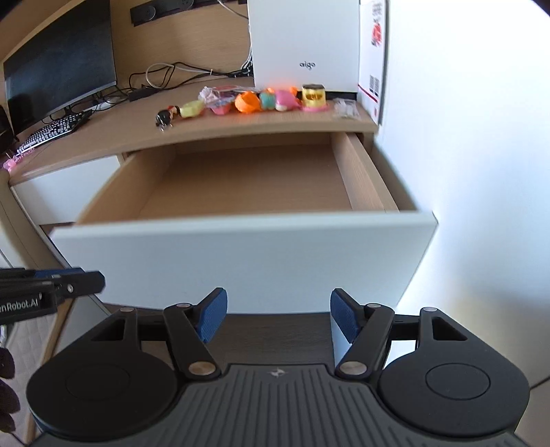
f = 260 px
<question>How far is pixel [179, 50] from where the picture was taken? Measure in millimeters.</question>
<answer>679 millimeters.</answer>
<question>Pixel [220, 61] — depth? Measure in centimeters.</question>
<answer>Somewhere near 72.2 centimeters.</answer>
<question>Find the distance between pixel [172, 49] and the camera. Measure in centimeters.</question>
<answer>Depth: 67.1 centimeters.</answer>
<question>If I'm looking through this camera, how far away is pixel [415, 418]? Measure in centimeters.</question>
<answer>Roughly 3.7 centimeters.</answer>
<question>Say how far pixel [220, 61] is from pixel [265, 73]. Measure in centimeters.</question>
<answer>Around 44.9 centimeters, point to point.</answer>
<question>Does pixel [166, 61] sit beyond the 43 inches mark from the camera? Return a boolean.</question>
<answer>False</answer>
